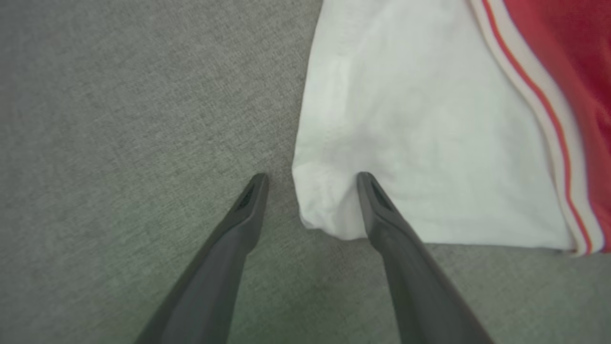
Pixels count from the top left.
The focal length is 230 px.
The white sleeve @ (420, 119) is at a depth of 100 mm.
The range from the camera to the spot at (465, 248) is 97 mm.
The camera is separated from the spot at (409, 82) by 99 mm.
